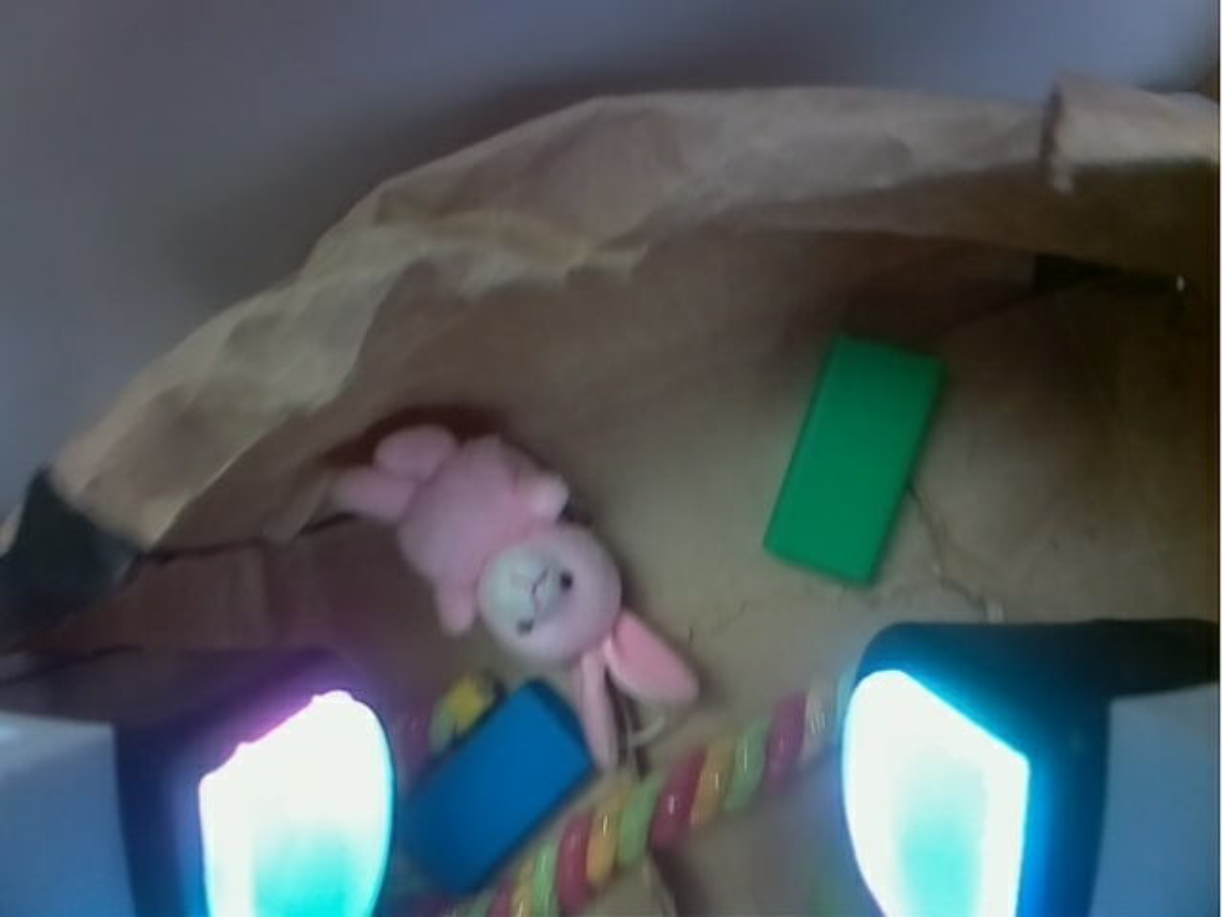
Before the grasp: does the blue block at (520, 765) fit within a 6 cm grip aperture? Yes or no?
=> yes
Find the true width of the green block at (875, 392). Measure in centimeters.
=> 2.8 cm
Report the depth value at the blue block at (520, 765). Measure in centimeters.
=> 16.8 cm
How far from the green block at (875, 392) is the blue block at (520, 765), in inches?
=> 5.3 in
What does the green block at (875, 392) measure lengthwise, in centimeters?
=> 5.9 cm
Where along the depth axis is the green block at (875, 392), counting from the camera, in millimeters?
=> 154 mm
